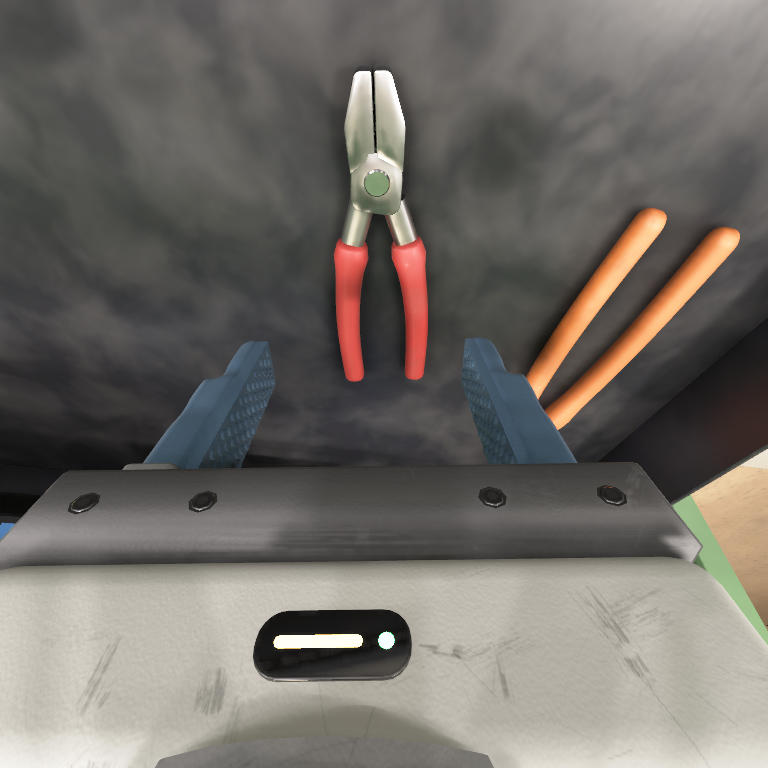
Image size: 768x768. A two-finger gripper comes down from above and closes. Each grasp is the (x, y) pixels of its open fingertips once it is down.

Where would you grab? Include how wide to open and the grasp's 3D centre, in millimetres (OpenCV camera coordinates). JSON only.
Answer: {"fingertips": [[314, 264], [446, 258]], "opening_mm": 71, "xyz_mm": [-2, -66, 217]}

